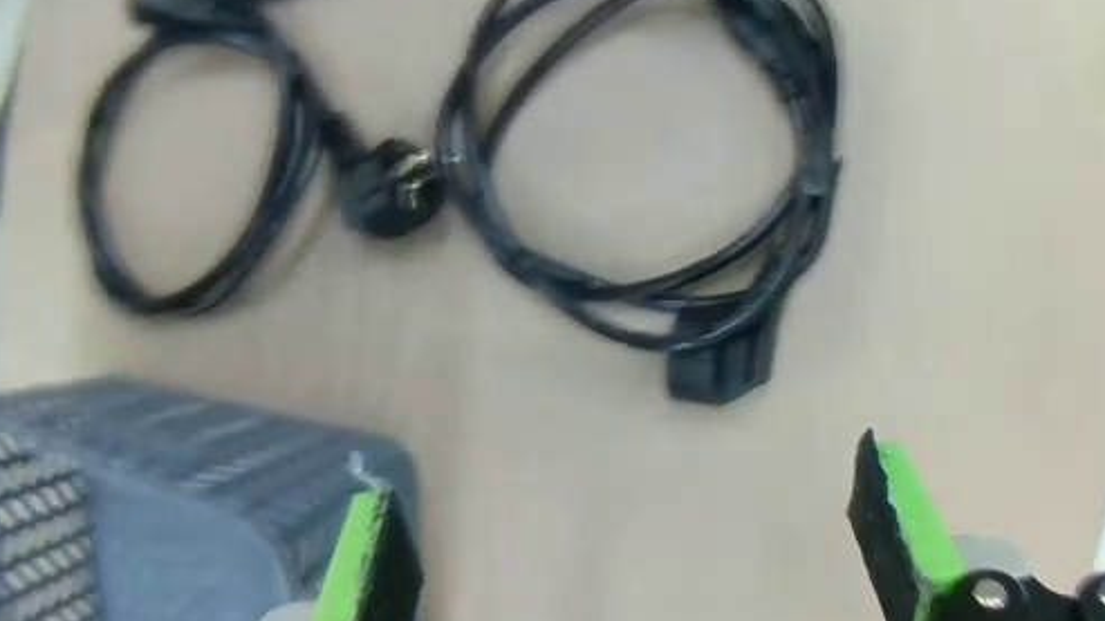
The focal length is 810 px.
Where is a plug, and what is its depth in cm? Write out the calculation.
Location: (393, 191)
Endpoints: (346, 221), (436, 161)
Size in the image = √((436 − 346)² + (221 − 161)²) = 108 px
Physical size ≈ 4.3 cm
Depth = focal length × physical size ÷ size in the image = 810 × 4.3 ÷ 108 = 32.2 cm
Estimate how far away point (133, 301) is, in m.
0.342
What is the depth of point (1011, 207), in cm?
30.3
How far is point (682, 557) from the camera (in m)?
0.327
